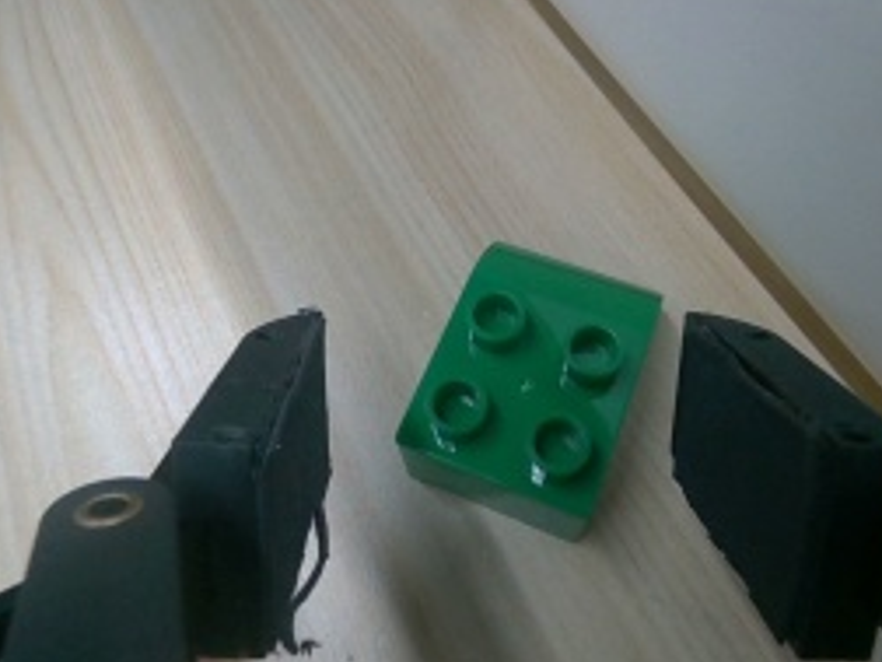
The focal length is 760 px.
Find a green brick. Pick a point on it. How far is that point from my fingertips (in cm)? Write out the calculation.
Where the fingertips would meet: pixel (495, 377), depth ≈ 11.2 cm
Green brick: pixel (533, 408), depth ≈ 11.7 cm
Forward = object depth − fingertip depth = 11.7 − 11.2 = 0.5 cm
Right of the fingertips ≈ 0.6 cm
Down from the fingertips ≈ 0.5 cm
Total distance = √(forward² + right² + down²) = √(0.5² + 0.6² + 0.5²) = 0.9 cm
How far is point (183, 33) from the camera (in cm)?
18.8
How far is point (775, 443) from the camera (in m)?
0.073
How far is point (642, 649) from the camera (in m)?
0.118
